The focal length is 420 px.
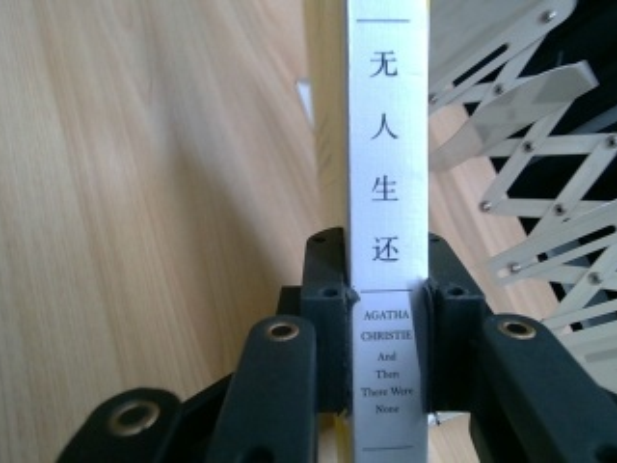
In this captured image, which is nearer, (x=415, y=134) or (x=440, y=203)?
(x=415, y=134)

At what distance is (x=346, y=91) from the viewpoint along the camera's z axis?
0.08 m

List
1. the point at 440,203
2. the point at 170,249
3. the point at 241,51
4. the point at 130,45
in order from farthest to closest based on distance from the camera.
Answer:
1. the point at 440,203
2. the point at 241,51
3. the point at 130,45
4. the point at 170,249

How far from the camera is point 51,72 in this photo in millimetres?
190

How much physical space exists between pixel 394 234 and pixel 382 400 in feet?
0.10

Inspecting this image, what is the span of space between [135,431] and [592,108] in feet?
7.35

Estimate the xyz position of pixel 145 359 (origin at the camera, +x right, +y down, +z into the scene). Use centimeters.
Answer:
(-6.2, 4.9, 16.5)

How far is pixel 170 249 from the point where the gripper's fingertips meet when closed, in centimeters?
11.1

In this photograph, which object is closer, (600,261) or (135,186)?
(135,186)

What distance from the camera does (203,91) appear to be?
24.8 centimetres

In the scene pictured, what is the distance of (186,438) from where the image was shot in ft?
0.19

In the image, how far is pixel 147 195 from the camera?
195 millimetres

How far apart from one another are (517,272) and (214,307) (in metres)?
0.26

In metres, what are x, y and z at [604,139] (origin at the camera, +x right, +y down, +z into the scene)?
(0.219, -0.068, 0.293)

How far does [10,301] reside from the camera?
0.14 meters

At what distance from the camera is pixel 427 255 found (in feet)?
0.25

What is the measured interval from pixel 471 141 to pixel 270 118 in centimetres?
16.8

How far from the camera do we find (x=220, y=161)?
0.766 ft

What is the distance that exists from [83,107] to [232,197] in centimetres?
7.8

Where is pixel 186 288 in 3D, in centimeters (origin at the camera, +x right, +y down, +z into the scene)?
(-5.3, 2.5, 18.9)

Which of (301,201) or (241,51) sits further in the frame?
(241,51)

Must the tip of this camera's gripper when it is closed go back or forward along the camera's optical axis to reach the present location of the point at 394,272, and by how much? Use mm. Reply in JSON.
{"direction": "back", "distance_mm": 36}

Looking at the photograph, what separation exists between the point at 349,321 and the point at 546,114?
12.59 inches

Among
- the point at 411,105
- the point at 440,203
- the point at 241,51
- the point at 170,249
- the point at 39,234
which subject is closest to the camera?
the point at 411,105

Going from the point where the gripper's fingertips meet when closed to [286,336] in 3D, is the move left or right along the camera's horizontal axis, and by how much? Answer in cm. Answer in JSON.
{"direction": "left", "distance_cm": 2.0}

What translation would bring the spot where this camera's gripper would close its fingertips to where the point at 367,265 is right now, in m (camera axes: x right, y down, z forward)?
(-0.006, 0.000, -0.035)

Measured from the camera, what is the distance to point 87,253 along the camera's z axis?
168 mm
